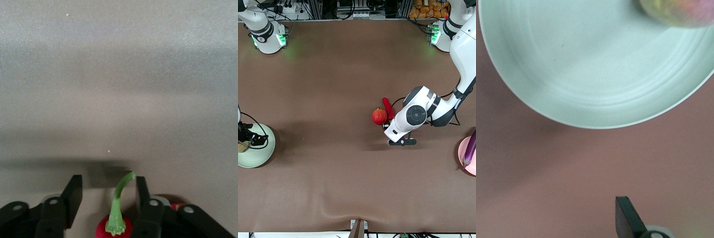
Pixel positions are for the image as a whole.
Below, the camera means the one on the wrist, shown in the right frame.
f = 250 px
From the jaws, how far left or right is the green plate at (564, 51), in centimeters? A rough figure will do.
right: 2

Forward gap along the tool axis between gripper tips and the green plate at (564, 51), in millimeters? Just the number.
95

